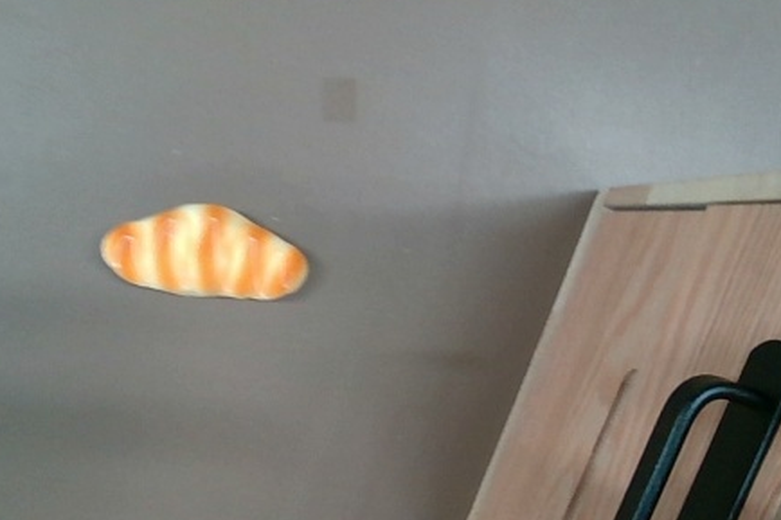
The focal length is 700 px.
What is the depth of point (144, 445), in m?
0.516
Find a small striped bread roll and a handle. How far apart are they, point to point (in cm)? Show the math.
Small striped bread roll: at (198, 251), depth ≈ 46.0 cm
Handle: at (758, 398), depth ≈ 26.3 cm
Gap in the image plane ≈ 27.1 cm
Depth gap = 46.0 − 26.3 = 19.7 cm
Straight-line distance = √(gap in the image plane² + depth gap²) = √(27.1² + 19.7²) = 33.5 cm
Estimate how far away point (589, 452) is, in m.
0.395
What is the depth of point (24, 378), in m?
0.501
